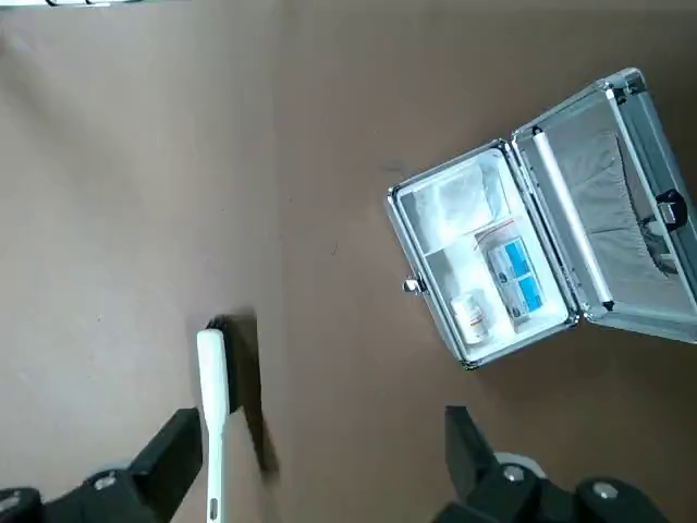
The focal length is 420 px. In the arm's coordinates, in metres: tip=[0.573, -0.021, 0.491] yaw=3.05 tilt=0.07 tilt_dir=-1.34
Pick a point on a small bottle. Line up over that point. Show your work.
Small bottle: pixel (468, 311)
Spot straight below the gripper: (352, 284)
Offset right in the picture ≈ 0.148 m
Offset up in the picture ≈ -0.025 m
Picture right, in the arm's axes = (cos(yaw), sin(yaw)) = (cos(3.05), sin(3.05)) = (-0.996, 0.091)
Picture up, in the arm's axes = (-sin(yaw), cos(yaw)) = (-0.091, -0.996)
Move = offset right × picture right + offset up × picture up = 0.148 × (-0.996, 0.091) + (-0.025) × (-0.091, -0.996) = (-0.145, 0.038) m
New position = tip + move = (0.573, -0.021) + (-0.145, 0.038) = (0.428, 0.017) m
Length of the move = √((-0.145)² + 0.038²) = 0.150 m
Already lined up (within 0.02 m)? 0.150 ≥ 0.02, so no
